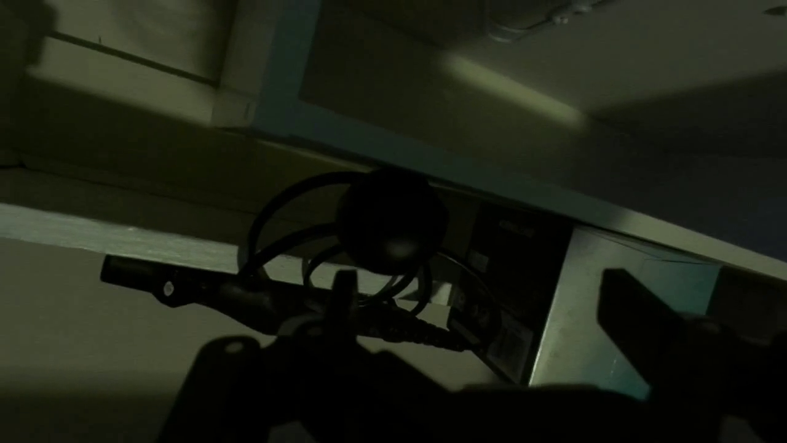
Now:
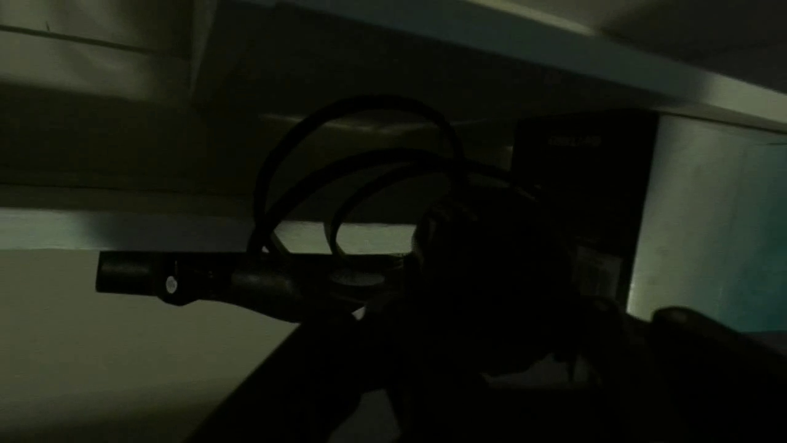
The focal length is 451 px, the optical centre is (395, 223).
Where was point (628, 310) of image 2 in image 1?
[531, 376]
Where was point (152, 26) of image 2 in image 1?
[190, 54]
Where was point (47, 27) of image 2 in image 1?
[99, 41]
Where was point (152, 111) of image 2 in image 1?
[176, 126]
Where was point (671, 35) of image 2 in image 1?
[650, 130]
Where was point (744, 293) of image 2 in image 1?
[633, 376]
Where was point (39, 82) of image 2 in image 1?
[83, 87]
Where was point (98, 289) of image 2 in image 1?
[102, 279]
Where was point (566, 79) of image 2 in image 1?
[496, 195]
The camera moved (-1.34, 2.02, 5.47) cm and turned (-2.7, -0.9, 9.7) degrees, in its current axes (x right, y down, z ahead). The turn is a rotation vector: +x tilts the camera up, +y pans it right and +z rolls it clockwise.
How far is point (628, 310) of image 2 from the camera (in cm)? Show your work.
In image 1: (531, 376)
Lens distortion: small
With the camera's turn undone = (531, 376) rotated by (2.7, 0.9, -9.7) degrees = (559, 328)
Disparity in x = 559 - 628 = -69 px
Pixels from centre = 559 - 395 = 164 px
Depth = (focal length * move right - pixels from centre * move ahead) / disparity = (451 * (-1.34) - 164 * 5.47) / (-69) = (-604.34 - 897.08) / (-69) = -1501.42 / (-69) = 21.8 cm
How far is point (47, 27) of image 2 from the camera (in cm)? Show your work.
In image 1: (99, 41)
Lens distortion: small
With the camera's turn undone = (99, 41) rotated by (2.7, 0.9, -9.7) degrees = (76, 71)
Disparity in y = 71 - 27 = 44 px
Pixels from centre = 71 - 223 = -152 px
Depth = (focal length * move down - pixels from centre * move ahead) / disparity = (451 * 2.02 - (-152) * 5.47) / 44 = (911.02 - (-831.44)) / 44 = 1742.46 / 44 = 39.6 cm
